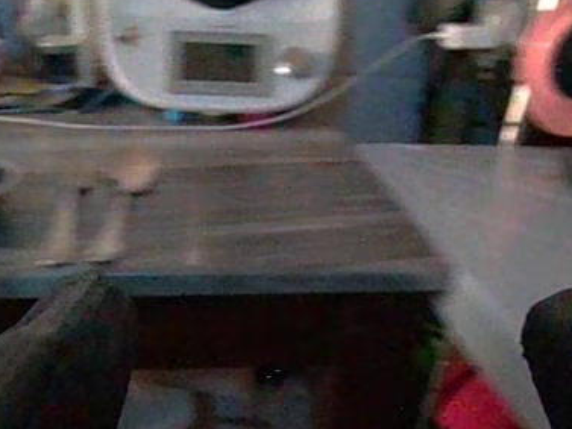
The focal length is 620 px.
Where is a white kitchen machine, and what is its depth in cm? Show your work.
Location: (225, 26)
Opposite edges: (99, 18), (345, 18)
Size in the image = 345 - 99 = 246 px
Actual size ≈ 30.4 cm
Depth = focal length × actual size / size in the image = 620 × 30.4 / 246 = 76.6 cm
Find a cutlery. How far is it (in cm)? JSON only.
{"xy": [113, 231], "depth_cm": 44.7}
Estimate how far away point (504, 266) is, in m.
0.427
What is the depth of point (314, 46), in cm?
76.4
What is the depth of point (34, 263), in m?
0.401
